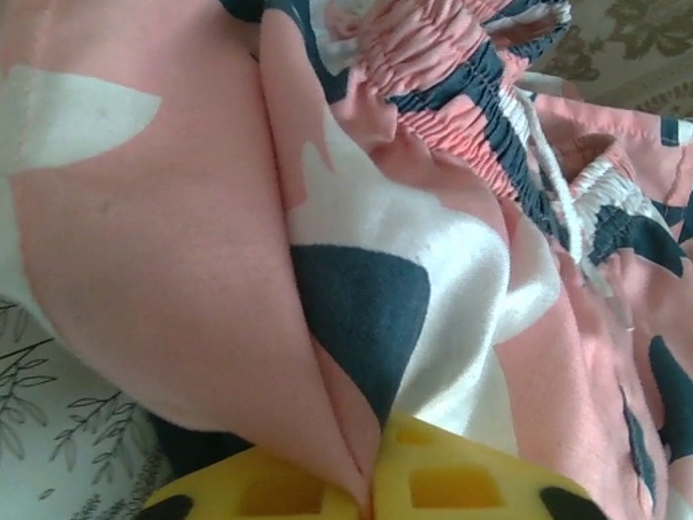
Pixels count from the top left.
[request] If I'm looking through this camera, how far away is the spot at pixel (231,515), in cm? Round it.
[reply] 6
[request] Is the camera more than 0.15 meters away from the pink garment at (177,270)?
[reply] no
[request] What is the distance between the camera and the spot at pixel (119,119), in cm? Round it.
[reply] 8
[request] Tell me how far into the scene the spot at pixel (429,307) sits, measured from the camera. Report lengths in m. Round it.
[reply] 0.08
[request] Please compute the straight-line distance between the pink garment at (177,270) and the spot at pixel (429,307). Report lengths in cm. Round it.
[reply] 4
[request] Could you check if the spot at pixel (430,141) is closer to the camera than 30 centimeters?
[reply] yes
